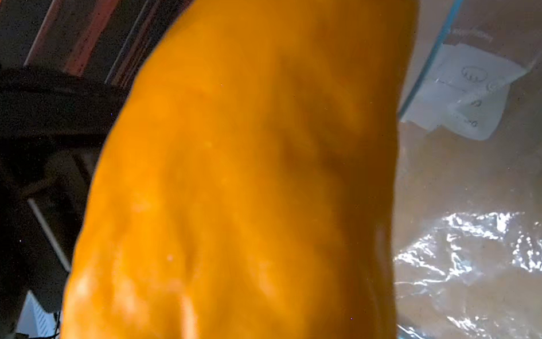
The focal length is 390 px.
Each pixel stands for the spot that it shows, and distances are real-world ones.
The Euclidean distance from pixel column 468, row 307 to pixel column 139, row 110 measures 24.1 centimeters.
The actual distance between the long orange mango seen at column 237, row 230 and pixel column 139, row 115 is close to 2.4 centimeters.
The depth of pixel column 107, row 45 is 58.2 centimeters.
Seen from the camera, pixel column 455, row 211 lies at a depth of 26.6 centimeters.
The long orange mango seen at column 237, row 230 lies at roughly 5.4 centimeters from the camera.
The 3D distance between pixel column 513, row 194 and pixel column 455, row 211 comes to 3.0 centimeters.
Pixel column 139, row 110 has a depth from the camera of 6.1 centimeters.
